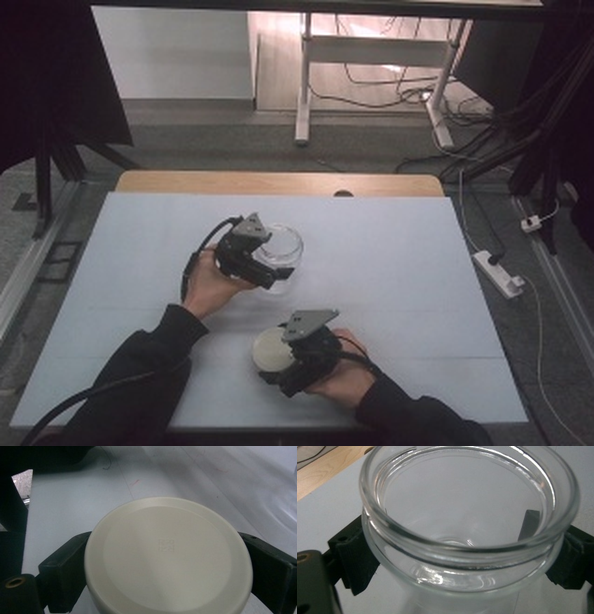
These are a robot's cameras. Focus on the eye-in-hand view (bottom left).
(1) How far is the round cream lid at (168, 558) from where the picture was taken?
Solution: Approx. 2.7 inches.
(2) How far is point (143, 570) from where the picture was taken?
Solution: Approx. 2.6 inches.
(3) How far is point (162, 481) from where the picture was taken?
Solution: Approx. 6.9 inches.
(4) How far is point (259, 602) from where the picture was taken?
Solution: Approx. 3.8 inches.
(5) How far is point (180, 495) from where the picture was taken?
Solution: Approx. 6.3 inches.
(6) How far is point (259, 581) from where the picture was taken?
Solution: Approx. 2.8 inches.
